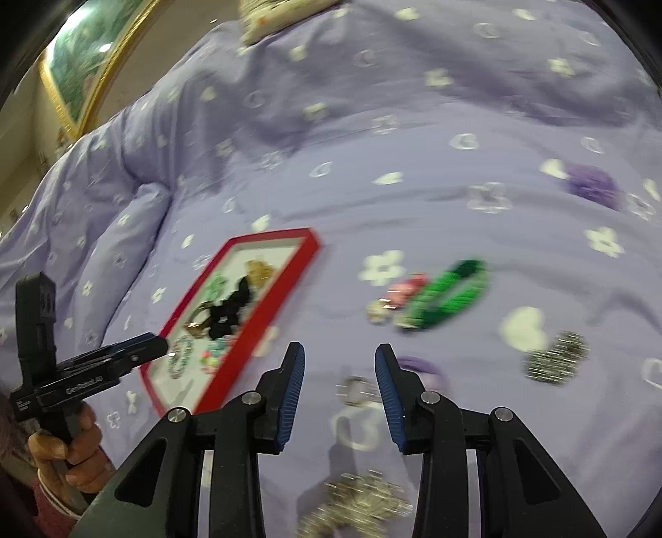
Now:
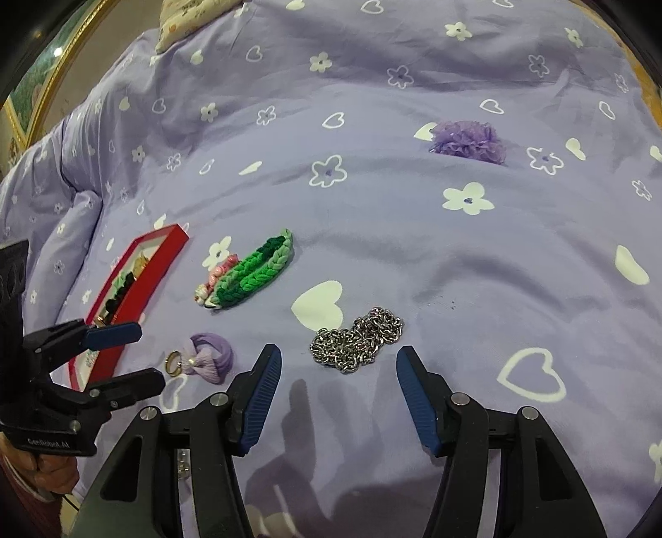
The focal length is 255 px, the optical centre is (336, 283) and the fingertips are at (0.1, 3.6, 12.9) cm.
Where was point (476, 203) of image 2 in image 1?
[612, 246]
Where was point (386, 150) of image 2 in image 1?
[536, 185]
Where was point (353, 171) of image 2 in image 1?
[513, 201]
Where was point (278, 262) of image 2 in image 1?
[478, 286]
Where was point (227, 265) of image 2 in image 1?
[416, 283]
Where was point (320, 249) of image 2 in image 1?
[510, 276]
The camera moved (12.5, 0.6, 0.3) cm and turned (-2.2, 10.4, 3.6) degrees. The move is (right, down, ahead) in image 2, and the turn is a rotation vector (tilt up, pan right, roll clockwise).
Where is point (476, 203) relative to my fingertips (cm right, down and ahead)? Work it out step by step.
In image 1: (612, 246)
Lens distortion: too large to triangulate
Depth by eye ≈ 17.2 cm
Right of the camera ≈ 11.0 cm
Down from the camera ≈ -6.3 cm
Offset = (right, down, depth) − fingertips = (11.0, -6.3, 17.2) − (0.1, 3.6, 12.9) = (10.9, -9.9, 4.3) cm
Between the fingers? no
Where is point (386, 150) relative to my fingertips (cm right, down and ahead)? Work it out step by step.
In image 1: (536, 185)
Lens distortion: too large to triangulate
Depth by eye ≈ 23.4 cm
Right of the camera ≈ 5.1 cm
Down from the camera ≈ -13.8 cm
Offset = (right, down, depth) − fingertips = (5.1, -13.8, 23.4) − (0.1, 3.6, 12.9) = (5.0, -17.4, 10.5) cm
Between the fingers? no
